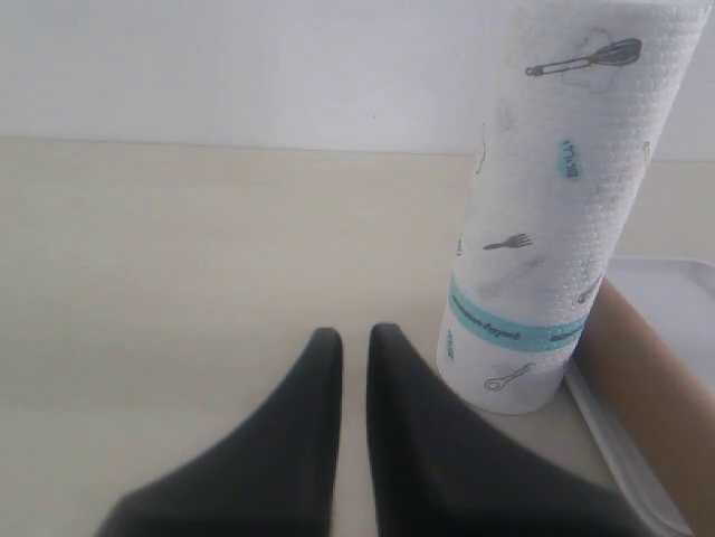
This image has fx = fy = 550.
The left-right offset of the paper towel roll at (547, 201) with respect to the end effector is 8.9 centimetres to the right.
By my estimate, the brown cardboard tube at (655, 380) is 31.0 centimetres from the camera.
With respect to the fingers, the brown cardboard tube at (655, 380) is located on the right.
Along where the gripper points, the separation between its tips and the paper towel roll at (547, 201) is 15.0 centimetres.
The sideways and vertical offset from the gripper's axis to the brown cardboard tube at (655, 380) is 16.5 centimetres to the right and 10.8 centimetres down.
